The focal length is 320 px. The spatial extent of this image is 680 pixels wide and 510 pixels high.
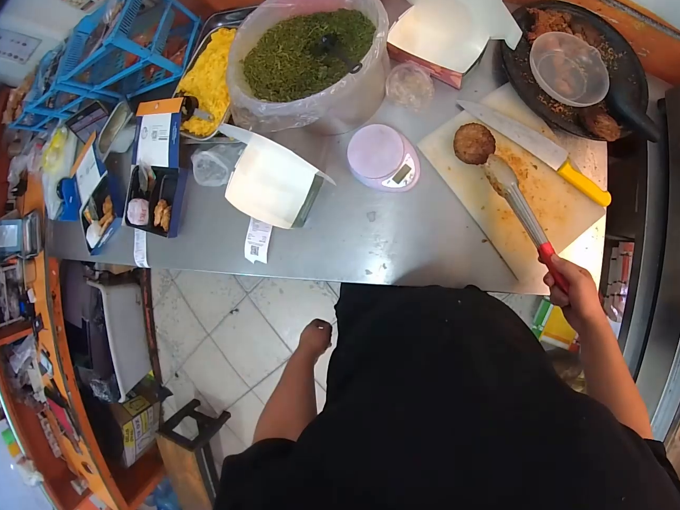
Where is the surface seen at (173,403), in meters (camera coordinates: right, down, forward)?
(-1.344, 1.057, 2.054)

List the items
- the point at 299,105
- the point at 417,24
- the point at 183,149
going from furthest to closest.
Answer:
the point at 183,149 → the point at 417,24 → the point at 299,105

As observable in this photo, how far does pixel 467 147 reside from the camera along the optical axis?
54.5 cm

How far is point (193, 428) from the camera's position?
1.85 meters

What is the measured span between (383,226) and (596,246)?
45.9cm

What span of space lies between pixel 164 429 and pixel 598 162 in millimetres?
2260

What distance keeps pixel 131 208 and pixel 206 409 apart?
170.3cm

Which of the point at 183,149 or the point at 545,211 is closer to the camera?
the point at 545,211

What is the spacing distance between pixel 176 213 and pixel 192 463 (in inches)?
63.24

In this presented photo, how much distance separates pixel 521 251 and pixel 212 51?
856mm

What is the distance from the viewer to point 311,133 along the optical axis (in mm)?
686

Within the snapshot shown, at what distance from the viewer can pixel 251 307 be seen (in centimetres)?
172.9

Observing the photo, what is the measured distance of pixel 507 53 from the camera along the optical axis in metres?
0.49

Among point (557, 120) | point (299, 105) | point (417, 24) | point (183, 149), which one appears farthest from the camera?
point (183, 149)

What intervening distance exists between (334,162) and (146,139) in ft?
1.76

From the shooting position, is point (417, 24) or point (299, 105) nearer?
point (299, 105)

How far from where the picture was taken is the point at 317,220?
68.0cm

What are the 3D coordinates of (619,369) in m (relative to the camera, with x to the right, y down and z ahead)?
(0.410, 0.172, 0.326)

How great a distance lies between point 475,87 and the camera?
1.899 ft

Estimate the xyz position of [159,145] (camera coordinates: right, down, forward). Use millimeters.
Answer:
(-484, -281, 710)

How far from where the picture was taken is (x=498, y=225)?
0.57 meters

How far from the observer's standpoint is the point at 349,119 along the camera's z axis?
0.61 metres
